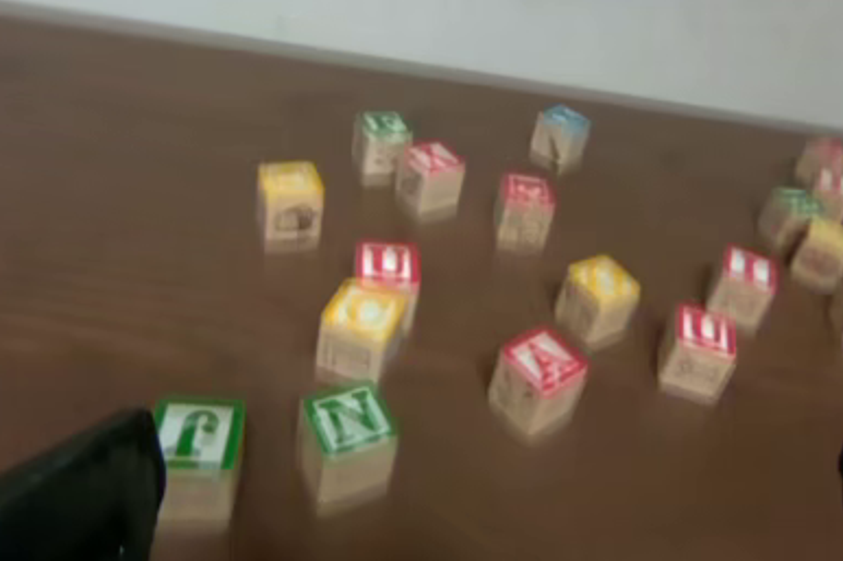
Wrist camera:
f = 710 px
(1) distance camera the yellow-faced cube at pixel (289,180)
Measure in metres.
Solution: 0.381 m.
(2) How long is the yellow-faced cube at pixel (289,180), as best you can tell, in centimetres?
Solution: 4.8 cm.
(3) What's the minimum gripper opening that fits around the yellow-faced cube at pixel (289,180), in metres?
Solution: 0.032 m.
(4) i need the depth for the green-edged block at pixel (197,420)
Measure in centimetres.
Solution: 24.9 cm.
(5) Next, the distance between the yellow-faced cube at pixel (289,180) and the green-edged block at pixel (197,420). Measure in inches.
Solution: 6.2 in.
